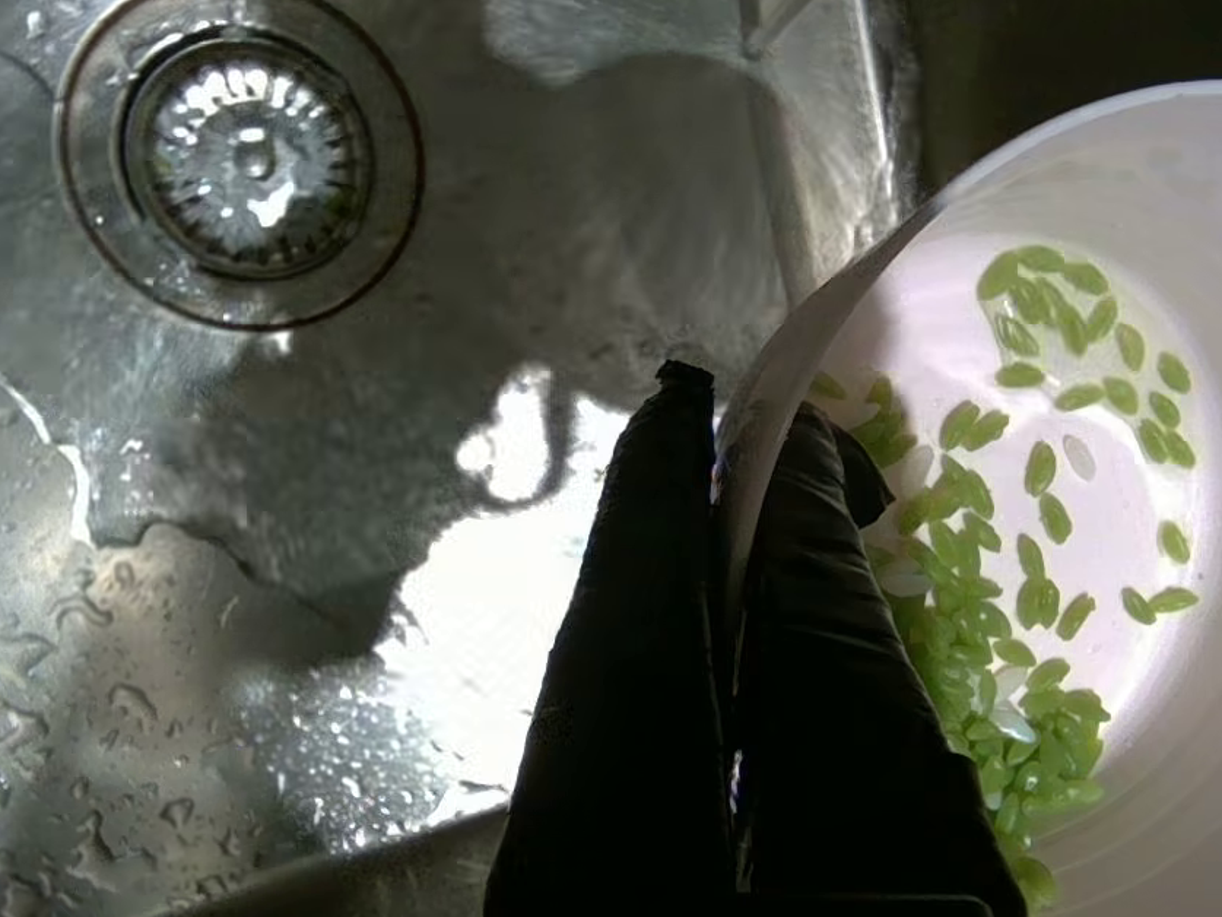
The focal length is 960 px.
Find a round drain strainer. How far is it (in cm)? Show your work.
Pixel: (234, 113)
Opposite edges: (119, 270), (358, 31)
Span in pixels = sqrt((358 - 119)^2 + (270 - 31)^2) = 338 px
True span ≈ 11.0 cm
Depth = focal length * true span / span in pixels = 960 * 11.0 / 338 = 31.2 cm
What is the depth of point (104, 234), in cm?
30.7
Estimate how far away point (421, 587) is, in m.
0.36
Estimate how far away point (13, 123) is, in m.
0.29
